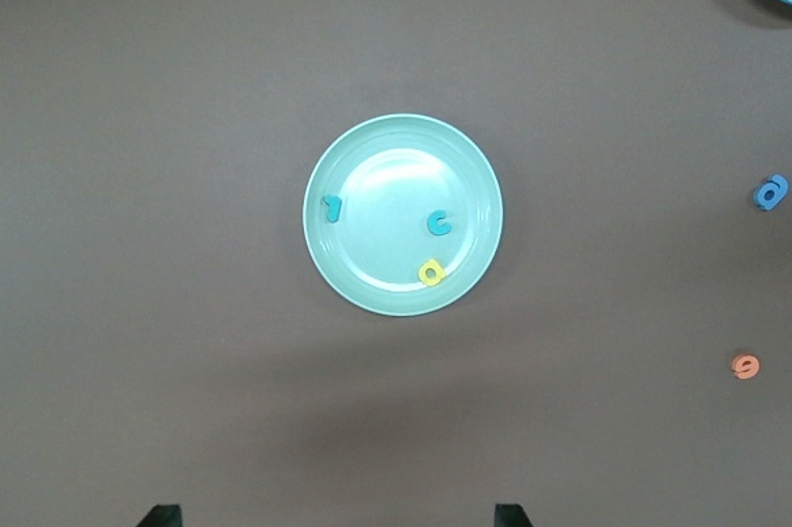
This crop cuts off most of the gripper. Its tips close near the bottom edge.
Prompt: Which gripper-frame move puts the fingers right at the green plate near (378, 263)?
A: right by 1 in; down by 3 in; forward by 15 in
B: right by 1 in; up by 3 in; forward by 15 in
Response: B

